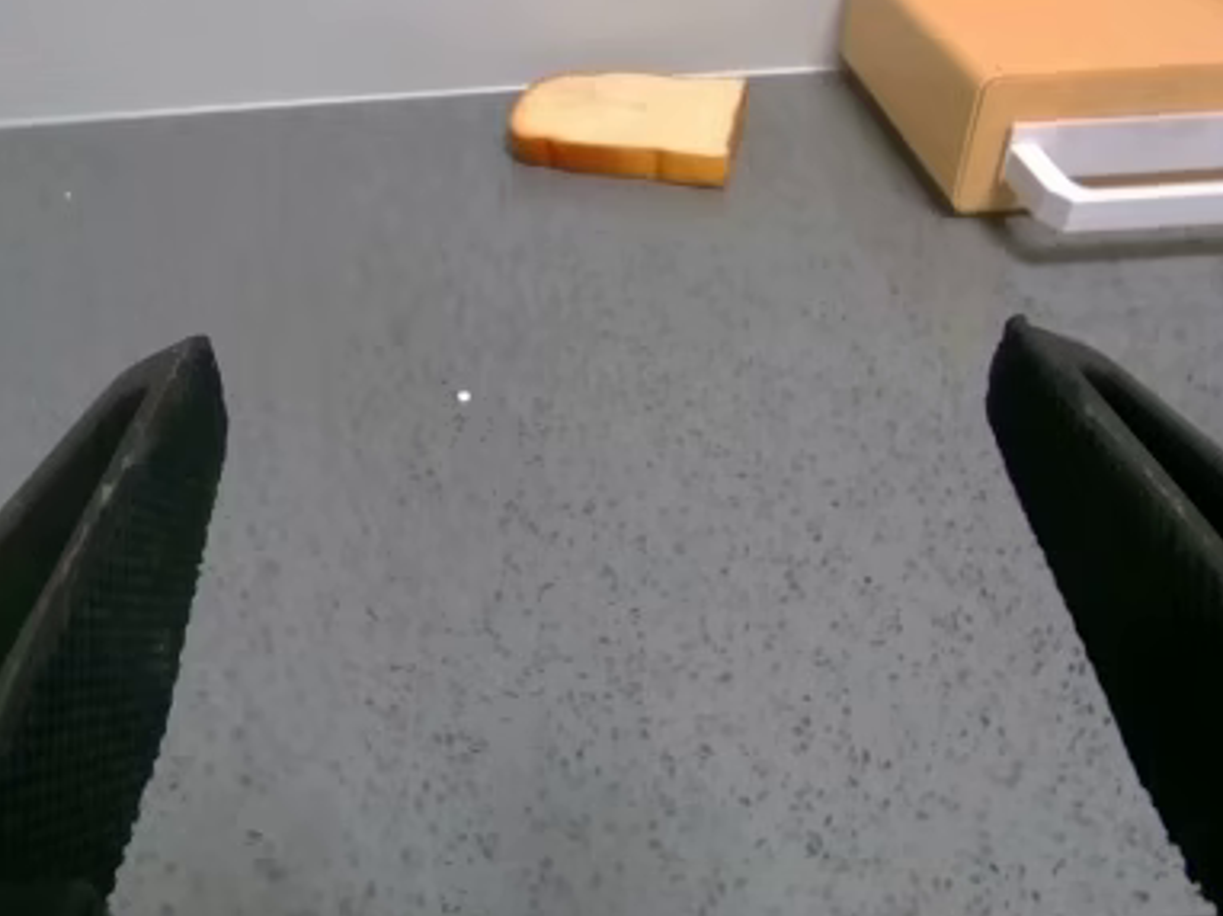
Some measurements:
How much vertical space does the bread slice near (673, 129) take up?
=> about 2.1 cm
